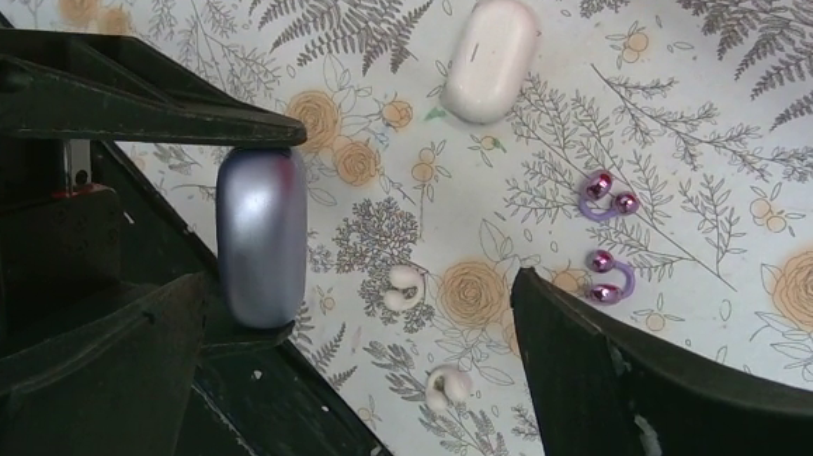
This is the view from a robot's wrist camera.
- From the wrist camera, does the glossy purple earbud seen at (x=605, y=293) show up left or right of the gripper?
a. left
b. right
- b
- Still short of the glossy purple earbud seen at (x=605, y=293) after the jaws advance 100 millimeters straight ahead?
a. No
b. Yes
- a
